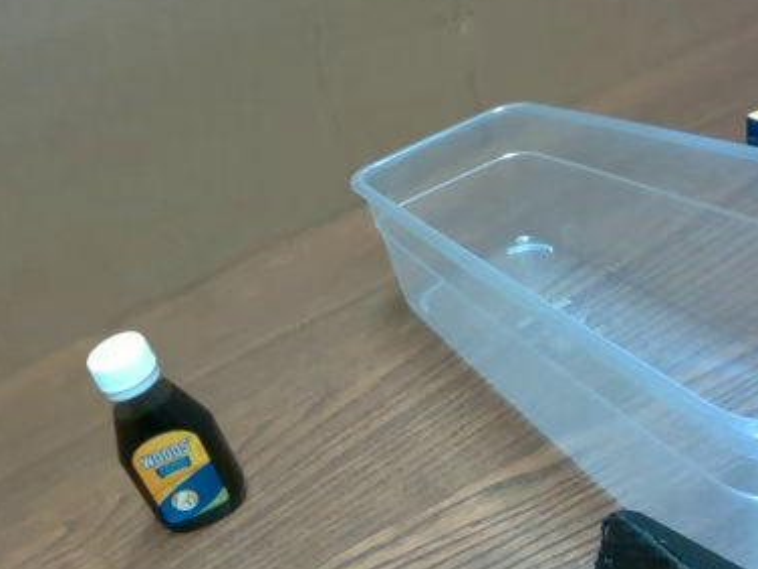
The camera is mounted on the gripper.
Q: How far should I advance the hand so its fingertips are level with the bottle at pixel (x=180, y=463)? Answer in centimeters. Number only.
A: 18.7
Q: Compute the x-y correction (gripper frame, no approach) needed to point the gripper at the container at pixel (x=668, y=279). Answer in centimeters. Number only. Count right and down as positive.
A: [21.8, 7.8]
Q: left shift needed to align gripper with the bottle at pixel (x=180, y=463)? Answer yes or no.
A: yes
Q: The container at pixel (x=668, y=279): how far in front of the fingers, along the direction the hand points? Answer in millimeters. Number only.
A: 267
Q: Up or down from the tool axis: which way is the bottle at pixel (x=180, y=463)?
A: down
